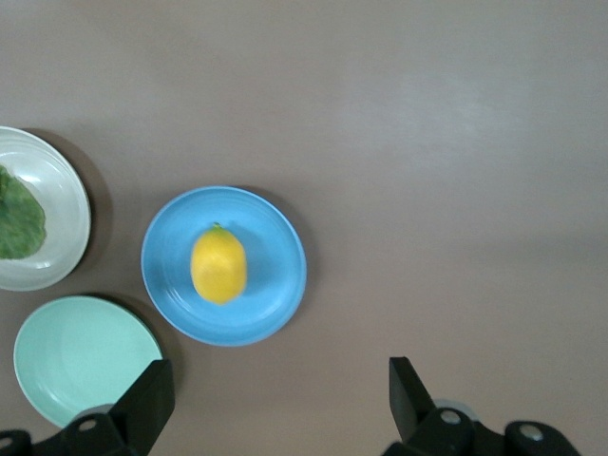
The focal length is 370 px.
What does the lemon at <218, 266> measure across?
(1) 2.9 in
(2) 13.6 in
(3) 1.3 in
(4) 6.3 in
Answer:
(1) 2.9 in
